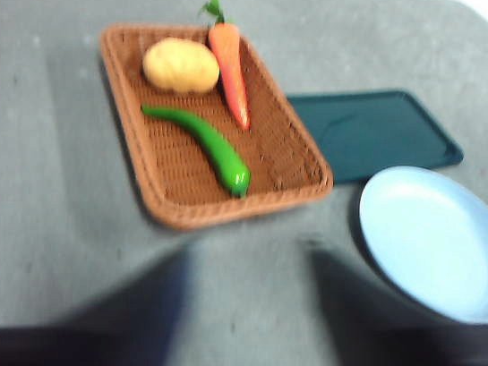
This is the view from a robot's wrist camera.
What would you say the width of the yellow oval fruit is? About 6.5 cm.
Estimate how far from the lens the carrot is. About 50.9 cm.
From the dark green tray at (379, 130), how far is the pepper at (204, 143)? About 28.7 cm.
